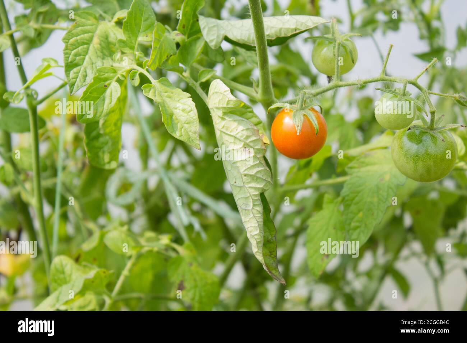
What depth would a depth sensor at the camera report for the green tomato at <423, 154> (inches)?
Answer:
I'd estimate 14.3 inches.
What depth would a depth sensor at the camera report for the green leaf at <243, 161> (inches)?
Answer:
I'd estimate 13.8 inches.
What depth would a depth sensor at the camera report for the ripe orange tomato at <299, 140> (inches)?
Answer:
I'd estimate 14.4 inches.
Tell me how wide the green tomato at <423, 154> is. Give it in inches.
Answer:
That'd be about 1.4 inches.
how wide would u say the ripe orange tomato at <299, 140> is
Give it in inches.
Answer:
1.2 inches, roughly.
